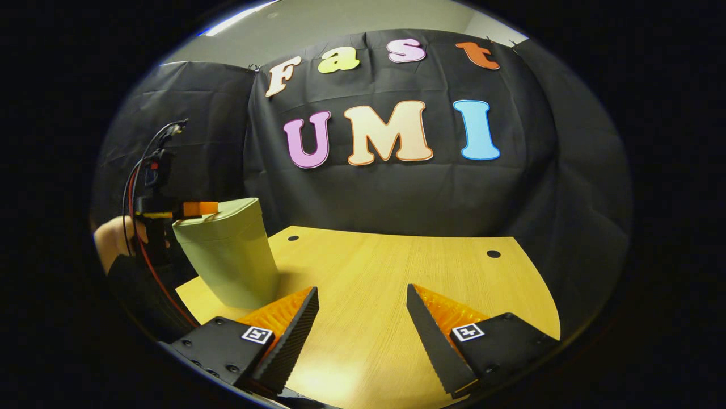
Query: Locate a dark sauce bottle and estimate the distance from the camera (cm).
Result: I can't see the dark sauce bottle here.
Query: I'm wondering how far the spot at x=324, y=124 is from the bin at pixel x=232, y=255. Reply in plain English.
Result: Straight-line distance, the bin at pixel x=232, y=255 to the spot at x=324, y=124: 75.2 centimeters.
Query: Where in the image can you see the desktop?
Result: x=397, y=272
